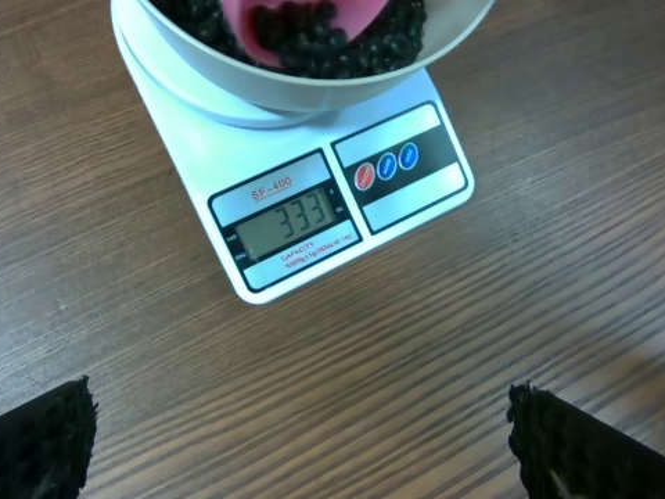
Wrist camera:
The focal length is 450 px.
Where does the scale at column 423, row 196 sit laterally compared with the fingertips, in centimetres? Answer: 6.3 right
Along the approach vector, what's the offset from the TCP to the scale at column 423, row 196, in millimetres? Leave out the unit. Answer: 173
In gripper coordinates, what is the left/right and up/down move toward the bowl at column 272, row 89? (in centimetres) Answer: 1.5 left; 5.2 up
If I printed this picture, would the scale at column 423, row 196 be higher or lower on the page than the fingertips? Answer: higher
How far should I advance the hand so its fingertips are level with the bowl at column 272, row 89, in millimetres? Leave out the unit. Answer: 109
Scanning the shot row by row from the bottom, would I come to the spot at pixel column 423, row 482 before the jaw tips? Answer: yes
